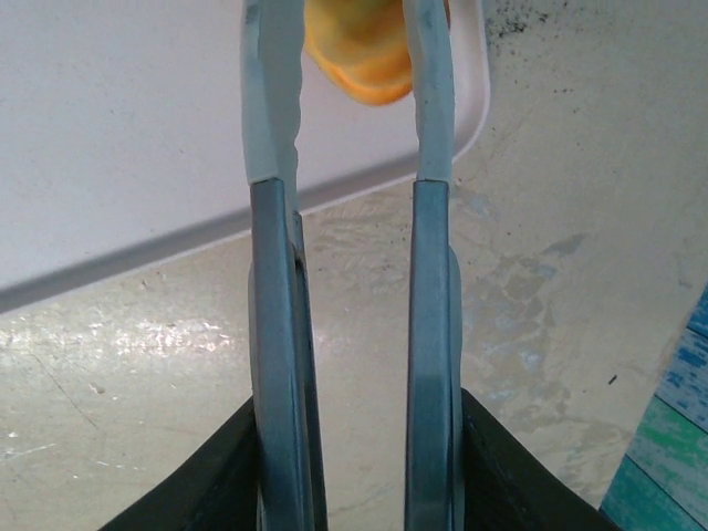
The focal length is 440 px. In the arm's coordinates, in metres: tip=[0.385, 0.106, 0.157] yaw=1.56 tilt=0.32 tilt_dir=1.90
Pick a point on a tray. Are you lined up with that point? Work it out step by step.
Tray: at (124, 177)
Where the gripper would land: (360, 410)
Error right in the picture ~ -0.066 m
Error up in the picture ~ 0.031 m
Picture right, in the arm's axes = (cos(yaw), sin(yaw)) = (cos(1.56), sin(1.56)) = (0.011, 1.000)
Picture up, in the arm's axes = (-sin(yaw), cos(yaw)) = (-1.000, 0.011)
Move = error right * picture right + error up * picture up = -0.066 * (0.011, 1.000) + 0.031 * (-1.000, 0.011) = (-0.032, -0.066) m
Target = tip + move = (0.385, 0.106) + (-0.032, -0.066) = (0.353, 0.040) m
Length of the move = sqrt((-0.032)**2 + (-0.066)**2) = 0.073 m
Lined up (within 0.02 m)? 0.073 >= 0.02, so no
